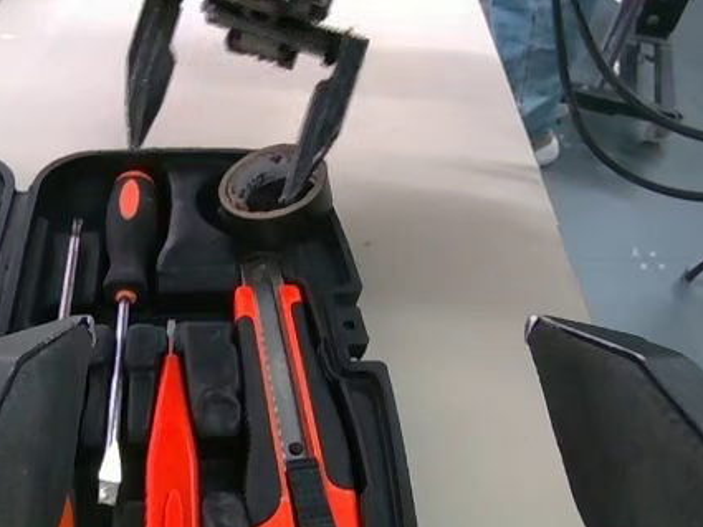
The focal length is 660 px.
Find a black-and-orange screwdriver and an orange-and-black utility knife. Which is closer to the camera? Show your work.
Black-and-orange screwdriver: pixel (133, 220), depth ≈ 29.7 cm
Orange-and-black utility knife: pixel (301, 501), depth ≈ 21.1 cm
Depths: 21.1 < 29.7
Answer: orange-and-black utility knife
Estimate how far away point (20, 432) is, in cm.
7.3
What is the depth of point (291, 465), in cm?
22.0
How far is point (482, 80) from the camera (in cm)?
46.8
